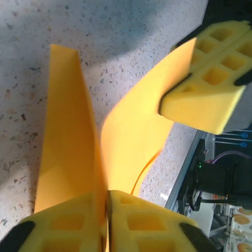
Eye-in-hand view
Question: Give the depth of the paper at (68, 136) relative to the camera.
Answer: roughly 126 mm

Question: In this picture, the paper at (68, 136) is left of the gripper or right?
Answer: left

